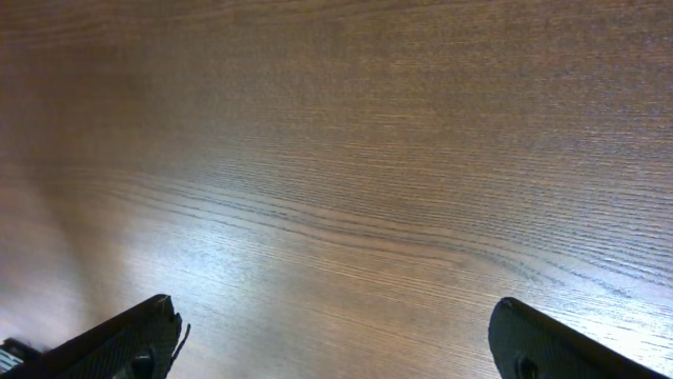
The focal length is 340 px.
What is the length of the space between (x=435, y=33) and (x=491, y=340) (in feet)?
0.601

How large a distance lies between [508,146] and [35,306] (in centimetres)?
73.0

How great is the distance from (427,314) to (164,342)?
0.723ft

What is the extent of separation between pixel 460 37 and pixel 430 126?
5.7cm

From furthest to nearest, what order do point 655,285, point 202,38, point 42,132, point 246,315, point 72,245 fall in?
1. point 72,245
2. point 42,132
3. point 246,315
4. point 202,38
5. point 655,285

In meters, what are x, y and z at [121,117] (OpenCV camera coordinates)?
(-0.220, -0.074, 0.352)

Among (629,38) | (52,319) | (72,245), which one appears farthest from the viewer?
(52,319)

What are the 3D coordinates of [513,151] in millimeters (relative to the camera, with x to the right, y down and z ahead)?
(112, -23, 212)

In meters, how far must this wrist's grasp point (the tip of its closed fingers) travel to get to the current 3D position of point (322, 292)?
0.216

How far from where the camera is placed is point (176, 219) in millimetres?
358

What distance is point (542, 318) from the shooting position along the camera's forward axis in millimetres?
77

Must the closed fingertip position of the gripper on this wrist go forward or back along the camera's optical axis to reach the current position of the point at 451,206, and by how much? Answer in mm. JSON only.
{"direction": "forward", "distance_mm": 142}

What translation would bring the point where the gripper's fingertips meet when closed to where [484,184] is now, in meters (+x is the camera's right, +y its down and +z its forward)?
(0.100, -0.037, 0.130)

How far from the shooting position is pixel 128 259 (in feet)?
1.352

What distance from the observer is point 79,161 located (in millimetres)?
403

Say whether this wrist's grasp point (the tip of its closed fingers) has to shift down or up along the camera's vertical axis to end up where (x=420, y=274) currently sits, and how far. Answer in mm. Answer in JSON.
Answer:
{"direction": "down", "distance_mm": 31}

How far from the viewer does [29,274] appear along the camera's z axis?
1.760ft

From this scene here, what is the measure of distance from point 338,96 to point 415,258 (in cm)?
13.4

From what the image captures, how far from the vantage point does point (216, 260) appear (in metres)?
0.349

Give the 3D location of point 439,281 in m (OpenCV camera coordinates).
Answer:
(0.079, 0.070, 0.255)

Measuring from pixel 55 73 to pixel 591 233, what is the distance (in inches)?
20.61

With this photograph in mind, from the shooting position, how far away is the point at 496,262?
234mm

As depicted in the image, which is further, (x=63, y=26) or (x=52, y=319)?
(x=52, y=319)

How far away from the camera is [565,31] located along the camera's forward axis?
18.6 centimetres

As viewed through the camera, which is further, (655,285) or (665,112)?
(655,285)

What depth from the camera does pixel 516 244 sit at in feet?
0.740

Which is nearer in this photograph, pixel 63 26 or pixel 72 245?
pixel 63 26
